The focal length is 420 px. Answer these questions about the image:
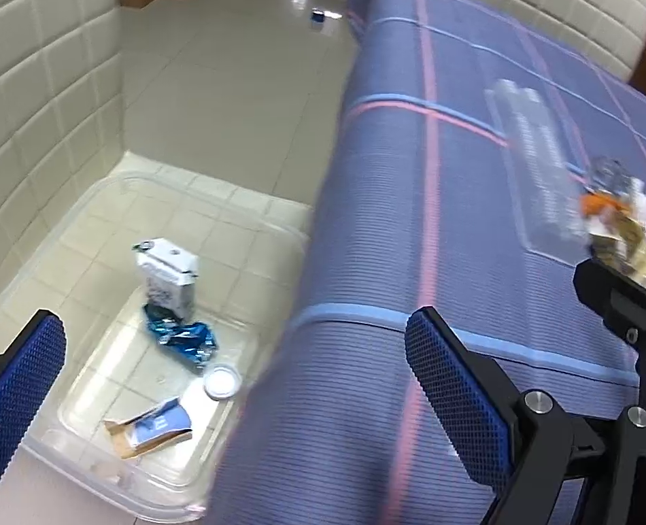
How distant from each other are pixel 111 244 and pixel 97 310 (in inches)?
3.77

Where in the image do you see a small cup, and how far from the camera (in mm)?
(221,382), 423 mm

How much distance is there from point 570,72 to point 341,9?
2098mm

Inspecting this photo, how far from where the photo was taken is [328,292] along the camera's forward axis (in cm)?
18.8

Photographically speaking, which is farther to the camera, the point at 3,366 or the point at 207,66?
the point at 207,66

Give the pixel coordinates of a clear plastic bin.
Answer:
[18, 296]

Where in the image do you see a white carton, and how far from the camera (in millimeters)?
(167, 281), 376 millimeters

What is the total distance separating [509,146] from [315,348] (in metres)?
0.21

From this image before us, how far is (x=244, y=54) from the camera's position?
1.61 m

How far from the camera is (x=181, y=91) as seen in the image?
54.08 inches

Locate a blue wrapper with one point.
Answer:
(184, 342)

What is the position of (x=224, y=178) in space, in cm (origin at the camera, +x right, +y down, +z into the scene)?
(-28.9, -24.8, 120.2)

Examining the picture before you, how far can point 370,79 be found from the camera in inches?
11.77

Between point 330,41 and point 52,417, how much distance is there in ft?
6.46

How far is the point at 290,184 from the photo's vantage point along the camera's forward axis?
125.3 cm

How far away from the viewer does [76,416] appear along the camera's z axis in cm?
36.8

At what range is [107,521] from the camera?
0.65 meters

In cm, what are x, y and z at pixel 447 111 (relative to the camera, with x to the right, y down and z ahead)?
(9.3, -10.4, 27.9)

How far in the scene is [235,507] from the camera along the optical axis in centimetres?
14.4

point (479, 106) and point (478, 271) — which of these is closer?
point (478, 271)

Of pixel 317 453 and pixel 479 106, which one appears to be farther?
pixel 479 106
